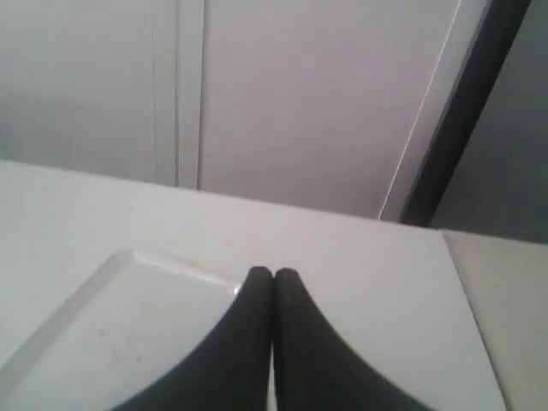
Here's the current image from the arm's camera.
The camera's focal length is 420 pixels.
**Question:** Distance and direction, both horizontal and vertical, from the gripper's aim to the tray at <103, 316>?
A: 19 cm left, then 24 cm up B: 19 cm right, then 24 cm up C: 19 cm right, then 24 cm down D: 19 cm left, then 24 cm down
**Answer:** D

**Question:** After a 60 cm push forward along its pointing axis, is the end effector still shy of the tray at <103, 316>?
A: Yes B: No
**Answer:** B

